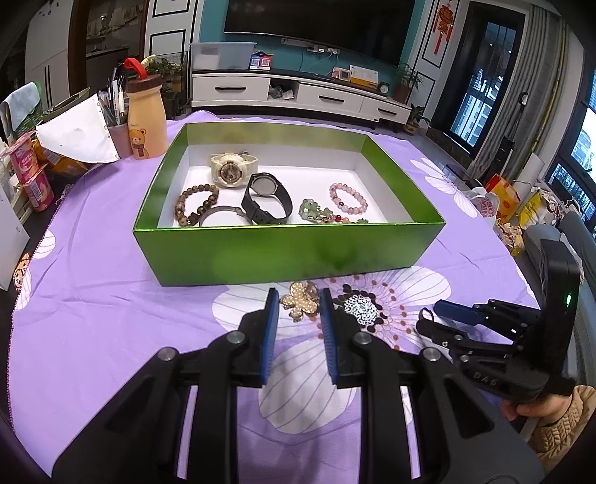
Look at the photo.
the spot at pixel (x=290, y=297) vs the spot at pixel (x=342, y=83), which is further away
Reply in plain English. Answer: Comparing the spot at pixel (x=290, y=297) with the spot at pixel (x=342, y=83), the object at greater depth is the spot at pixel (x=342, y=83).
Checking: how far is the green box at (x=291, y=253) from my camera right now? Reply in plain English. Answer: The distance between the lens and the green box at (x=291, y=253) is 17.7 cm.
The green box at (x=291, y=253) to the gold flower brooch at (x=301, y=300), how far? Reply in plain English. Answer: Straight-line distance, the green box at (x=291, y=253) to the gold flower brooch at (x=301, y=300): 4.9 cm.
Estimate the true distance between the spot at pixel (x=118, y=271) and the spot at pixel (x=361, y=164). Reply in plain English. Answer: The spot at pixel (x=118, y=271) and the spot at pixel (x=361, y=164) sit about 36.8 cm from each other.
